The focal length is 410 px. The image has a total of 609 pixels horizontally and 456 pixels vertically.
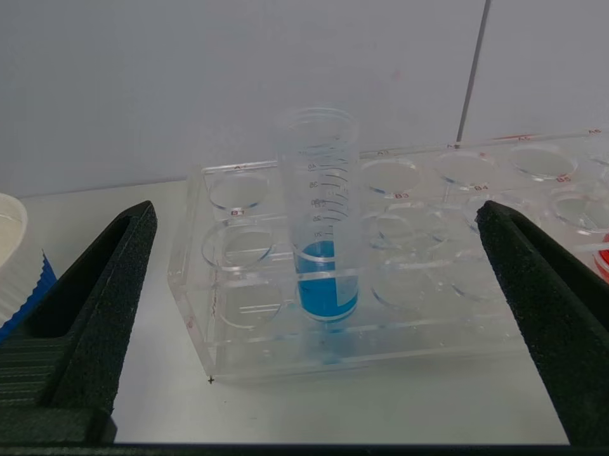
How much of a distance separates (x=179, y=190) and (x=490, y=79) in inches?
10.07

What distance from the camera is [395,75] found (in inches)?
11.74

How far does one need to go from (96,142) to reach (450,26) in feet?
0.889

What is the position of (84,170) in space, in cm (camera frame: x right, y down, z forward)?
(-18.1, -4.8, 32.6)

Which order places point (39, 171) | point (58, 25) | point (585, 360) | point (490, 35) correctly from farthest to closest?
1. point (39, 171)
2. point (490, 35)
3. point (58, 25)
4. point (585, 360)

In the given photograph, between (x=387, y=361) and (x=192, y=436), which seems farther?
(x=387, y=361)

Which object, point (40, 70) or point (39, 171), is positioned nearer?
point (40, 70)

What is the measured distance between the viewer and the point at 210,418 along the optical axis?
20.5 cm

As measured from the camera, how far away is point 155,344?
0.239 metres

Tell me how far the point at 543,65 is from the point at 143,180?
323 mm

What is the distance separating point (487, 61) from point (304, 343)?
23.7 centimetres

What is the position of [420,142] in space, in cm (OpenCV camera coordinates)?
(9.5, -7.1, 34.0)

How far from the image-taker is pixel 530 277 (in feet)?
0.316

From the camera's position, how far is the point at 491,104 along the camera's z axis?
323 mm

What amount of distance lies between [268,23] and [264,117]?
6.8 cm

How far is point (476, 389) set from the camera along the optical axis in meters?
0.209

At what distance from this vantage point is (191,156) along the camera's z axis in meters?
0.326

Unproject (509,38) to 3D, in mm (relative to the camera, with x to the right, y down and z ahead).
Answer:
(142, -132, 289)

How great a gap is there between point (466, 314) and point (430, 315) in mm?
21

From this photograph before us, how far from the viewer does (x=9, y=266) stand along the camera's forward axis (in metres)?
0.162

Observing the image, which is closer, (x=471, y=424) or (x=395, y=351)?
(x=471, y=424)

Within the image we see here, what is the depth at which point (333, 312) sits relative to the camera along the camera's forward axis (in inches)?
7.66

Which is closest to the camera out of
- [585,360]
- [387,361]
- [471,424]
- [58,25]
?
[585,360]
